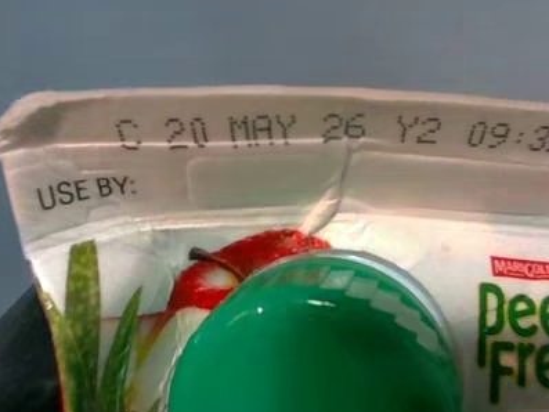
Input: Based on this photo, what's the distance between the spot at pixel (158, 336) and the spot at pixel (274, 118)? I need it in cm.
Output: 3.0
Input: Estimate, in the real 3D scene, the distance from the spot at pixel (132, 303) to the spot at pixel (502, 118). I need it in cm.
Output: 5.0
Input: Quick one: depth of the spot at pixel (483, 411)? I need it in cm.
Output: 6.7
